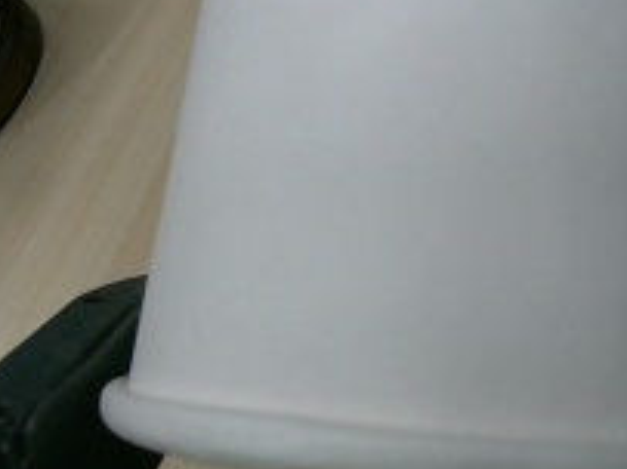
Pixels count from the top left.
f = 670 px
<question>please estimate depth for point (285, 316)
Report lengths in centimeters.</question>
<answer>~5.8 centimeters.</answer>
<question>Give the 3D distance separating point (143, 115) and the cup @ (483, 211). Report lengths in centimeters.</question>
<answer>~18.8 centimeters.</answer>
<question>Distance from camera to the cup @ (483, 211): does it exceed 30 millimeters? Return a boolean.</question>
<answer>True</answer>
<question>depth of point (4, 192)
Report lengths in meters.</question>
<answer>~0.231 meters.</answer>
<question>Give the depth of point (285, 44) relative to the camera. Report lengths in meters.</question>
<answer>~0.062 meters.</answer>
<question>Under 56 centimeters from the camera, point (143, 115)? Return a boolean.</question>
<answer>True</answer>
